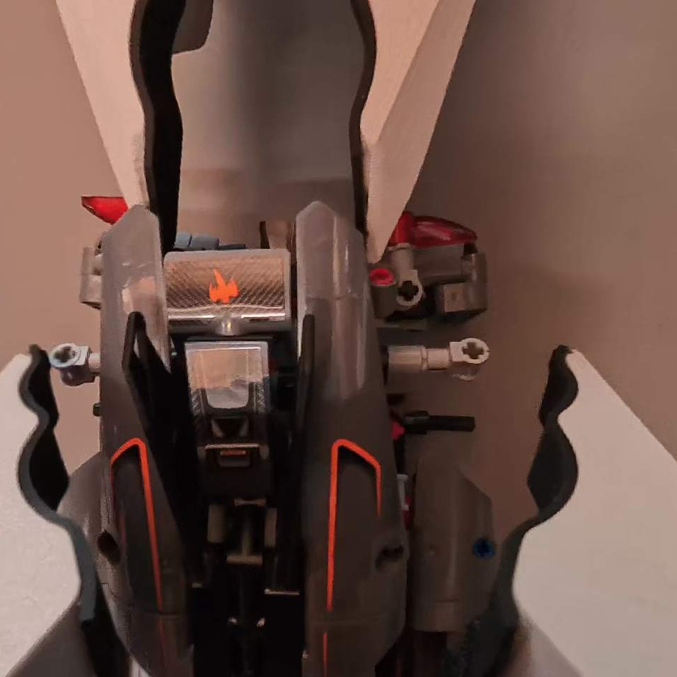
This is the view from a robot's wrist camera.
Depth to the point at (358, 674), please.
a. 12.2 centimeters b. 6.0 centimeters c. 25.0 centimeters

a

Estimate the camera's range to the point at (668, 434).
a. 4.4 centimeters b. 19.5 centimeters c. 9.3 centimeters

b

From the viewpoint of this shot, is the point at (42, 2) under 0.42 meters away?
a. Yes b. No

a

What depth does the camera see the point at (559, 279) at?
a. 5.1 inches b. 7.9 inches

b

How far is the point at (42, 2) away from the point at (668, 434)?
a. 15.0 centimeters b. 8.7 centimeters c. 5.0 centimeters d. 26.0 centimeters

d

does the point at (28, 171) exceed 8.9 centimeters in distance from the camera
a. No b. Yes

b

